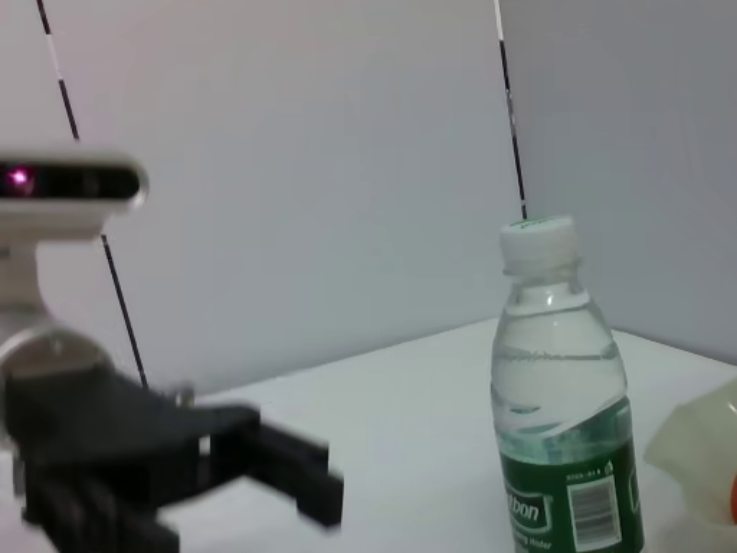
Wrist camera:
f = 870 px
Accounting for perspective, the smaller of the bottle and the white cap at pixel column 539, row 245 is the white cap.
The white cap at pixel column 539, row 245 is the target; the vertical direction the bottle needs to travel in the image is up.
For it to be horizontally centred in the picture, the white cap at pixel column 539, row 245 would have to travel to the left.
